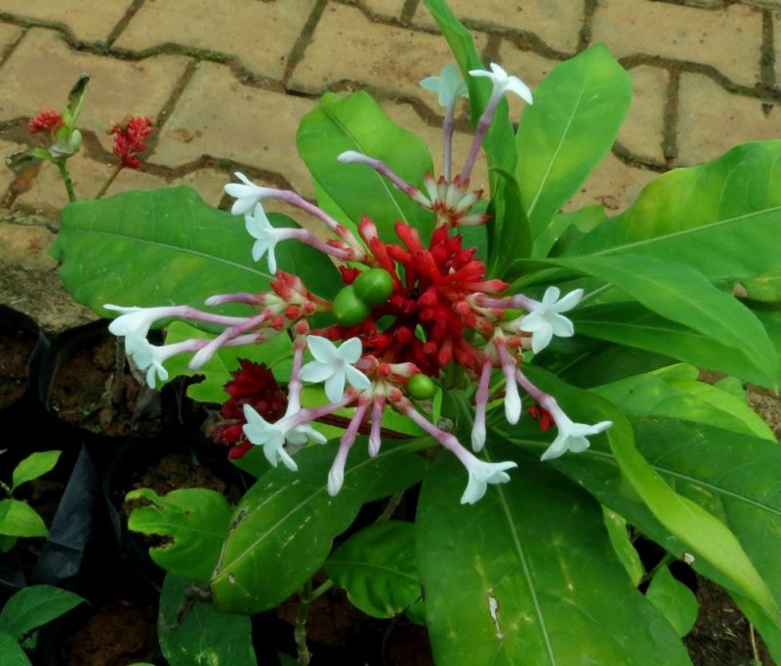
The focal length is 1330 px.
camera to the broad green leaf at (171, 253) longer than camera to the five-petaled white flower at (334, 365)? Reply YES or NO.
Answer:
YES
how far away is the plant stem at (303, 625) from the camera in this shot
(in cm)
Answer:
47.4 centimeters
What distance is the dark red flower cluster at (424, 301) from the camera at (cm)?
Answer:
36.5 centimeters
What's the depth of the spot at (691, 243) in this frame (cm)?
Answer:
39.5 centimeters
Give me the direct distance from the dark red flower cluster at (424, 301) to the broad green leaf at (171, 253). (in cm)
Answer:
9.5 centimeters
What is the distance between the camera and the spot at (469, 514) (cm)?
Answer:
38.8 centimeters
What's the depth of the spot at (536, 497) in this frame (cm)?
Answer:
39.2 centimeters
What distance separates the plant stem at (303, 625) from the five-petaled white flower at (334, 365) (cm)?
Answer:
16.7 centimeters
